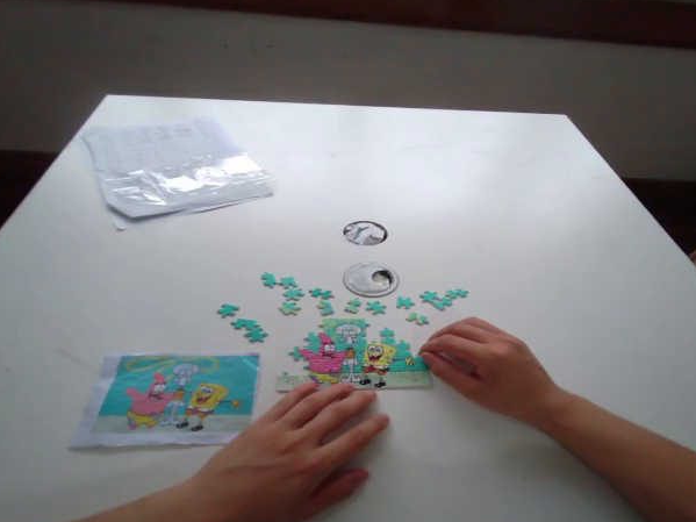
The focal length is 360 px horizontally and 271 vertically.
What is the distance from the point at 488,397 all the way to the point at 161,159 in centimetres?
63.2

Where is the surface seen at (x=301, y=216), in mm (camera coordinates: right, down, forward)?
(-64, -80, 525)

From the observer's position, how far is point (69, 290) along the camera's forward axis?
1.380 feet

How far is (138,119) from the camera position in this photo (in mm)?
693

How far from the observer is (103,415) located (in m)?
0.31

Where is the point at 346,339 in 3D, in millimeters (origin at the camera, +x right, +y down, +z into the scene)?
(-1, 111, 375)

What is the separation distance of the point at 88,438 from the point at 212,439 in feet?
0.35

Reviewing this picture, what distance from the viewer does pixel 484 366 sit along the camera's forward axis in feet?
0.96

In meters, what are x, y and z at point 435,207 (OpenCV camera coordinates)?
(0.131, -0.102, 0.547)

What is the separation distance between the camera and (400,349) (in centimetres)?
36.8

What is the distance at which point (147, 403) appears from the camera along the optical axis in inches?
12.68

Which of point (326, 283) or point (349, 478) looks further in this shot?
point (326, 283)

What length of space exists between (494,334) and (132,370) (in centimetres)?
35.0

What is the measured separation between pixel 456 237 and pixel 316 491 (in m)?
0.41

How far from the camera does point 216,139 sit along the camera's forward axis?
660 millimetres

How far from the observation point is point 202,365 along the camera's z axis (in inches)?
13.88

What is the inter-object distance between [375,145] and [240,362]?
0.54 meters

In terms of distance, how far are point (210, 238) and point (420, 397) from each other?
0.36 metres

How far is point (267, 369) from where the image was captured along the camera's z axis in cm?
34.9

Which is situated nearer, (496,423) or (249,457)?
(249,457)
